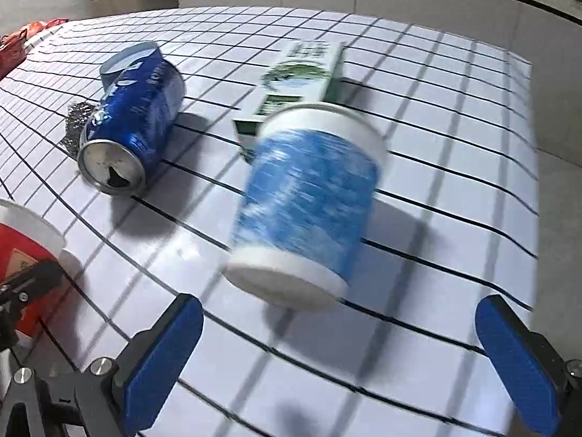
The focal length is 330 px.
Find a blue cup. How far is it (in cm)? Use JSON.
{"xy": [305, 208], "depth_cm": 13.0}
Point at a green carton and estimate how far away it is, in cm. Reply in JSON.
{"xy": [300, 78], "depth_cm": 22.7}
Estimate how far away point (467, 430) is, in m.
0.117
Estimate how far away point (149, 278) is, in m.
0.164
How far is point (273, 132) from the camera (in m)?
0.155
